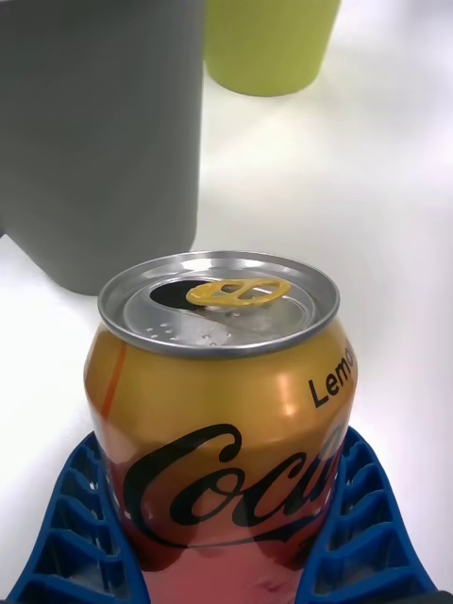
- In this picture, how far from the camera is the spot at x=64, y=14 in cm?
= 13.1
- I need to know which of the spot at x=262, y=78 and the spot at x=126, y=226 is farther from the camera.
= spot at x=262, y=78
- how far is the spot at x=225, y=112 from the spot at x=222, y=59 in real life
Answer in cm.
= 6.3
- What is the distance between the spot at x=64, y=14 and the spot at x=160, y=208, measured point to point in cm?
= 13.6
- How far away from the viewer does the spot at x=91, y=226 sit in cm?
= 24.0
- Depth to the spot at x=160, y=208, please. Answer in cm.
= 26.2
